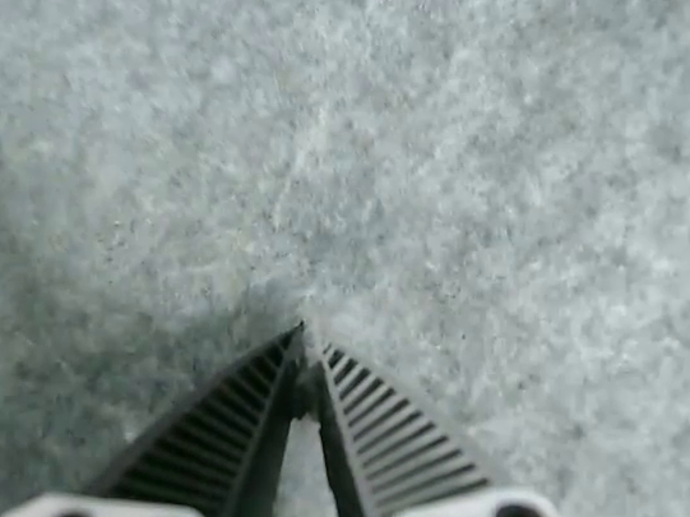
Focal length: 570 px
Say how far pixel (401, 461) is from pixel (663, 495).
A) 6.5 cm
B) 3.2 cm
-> A
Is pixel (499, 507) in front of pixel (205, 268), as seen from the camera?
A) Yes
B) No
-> A
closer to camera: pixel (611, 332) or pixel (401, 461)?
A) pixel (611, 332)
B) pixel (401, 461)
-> B
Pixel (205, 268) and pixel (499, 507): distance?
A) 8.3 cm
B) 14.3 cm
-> A
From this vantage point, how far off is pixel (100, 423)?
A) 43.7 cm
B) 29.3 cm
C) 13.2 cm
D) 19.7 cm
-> C
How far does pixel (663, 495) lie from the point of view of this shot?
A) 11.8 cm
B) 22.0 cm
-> A
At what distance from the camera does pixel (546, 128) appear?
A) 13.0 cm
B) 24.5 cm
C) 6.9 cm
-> A
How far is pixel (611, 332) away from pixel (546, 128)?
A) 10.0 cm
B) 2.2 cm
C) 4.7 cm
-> C
